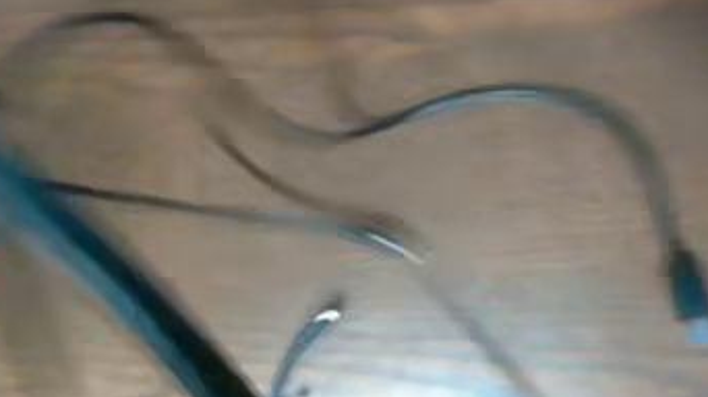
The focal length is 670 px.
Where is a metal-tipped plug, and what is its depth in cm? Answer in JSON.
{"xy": [690, 286], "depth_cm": 30.5}
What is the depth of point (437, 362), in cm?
34.6
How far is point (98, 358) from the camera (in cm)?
42.2
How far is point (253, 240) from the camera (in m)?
0.385
